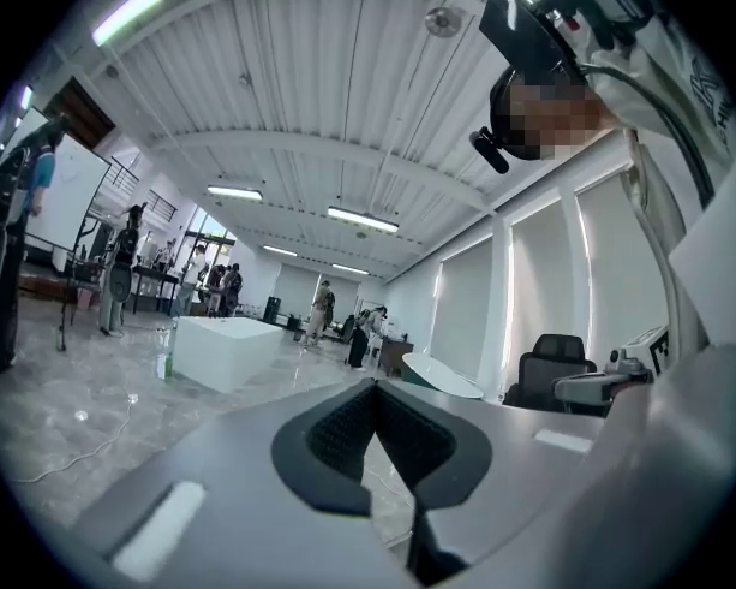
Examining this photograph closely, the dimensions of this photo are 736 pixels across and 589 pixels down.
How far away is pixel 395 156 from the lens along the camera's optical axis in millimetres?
1852

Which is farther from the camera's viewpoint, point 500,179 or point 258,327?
point 258,327

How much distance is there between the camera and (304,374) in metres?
2.569

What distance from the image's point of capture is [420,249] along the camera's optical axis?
3962 mm

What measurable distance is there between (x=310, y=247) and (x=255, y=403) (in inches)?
165.30

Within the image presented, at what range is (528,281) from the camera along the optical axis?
1631mm

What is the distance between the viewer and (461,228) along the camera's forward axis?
2.723 metres

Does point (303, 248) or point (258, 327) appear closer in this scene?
point (258, 327)

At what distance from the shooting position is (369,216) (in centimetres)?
277.8

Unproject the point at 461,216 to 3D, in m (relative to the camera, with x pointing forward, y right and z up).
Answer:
(2.646, 1.547, 1.284)

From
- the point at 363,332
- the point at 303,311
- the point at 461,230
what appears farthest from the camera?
the point at 303,311

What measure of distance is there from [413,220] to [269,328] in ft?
10.041

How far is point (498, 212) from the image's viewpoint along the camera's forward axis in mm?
2042

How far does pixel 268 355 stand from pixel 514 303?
3319mm

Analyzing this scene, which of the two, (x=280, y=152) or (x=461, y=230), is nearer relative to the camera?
(x=280, y=152)

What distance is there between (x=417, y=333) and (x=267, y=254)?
179.44 inches

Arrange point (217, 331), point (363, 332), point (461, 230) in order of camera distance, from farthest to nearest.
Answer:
point (363, 332) → point (461, 230) → point (217, 331)

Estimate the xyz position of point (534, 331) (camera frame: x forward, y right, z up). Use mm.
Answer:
(1459, 1736, -388)

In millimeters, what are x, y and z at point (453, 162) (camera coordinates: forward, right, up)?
(1735, 1007, 1563)

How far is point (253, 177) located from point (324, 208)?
4.807ft

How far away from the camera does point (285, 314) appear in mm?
4718

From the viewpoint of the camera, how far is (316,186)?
8.924 ft

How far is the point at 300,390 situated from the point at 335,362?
1.785m
